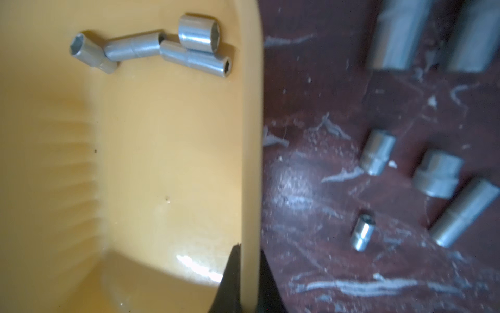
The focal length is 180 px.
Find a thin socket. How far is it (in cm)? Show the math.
Location: (84, 49)
Endpoints: (86, 64), (99, 46)
Size in the image = sqrt((99 - 86)^2 + (64 - 46)^2) = 22 px
Real size: about 1.4 cm
Distance = focal length * real size / size in the image = 180 * 1.4 / 22 = 11.5 cm
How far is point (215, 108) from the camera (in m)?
0.116
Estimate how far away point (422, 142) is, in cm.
11.2
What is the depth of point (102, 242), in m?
0.152
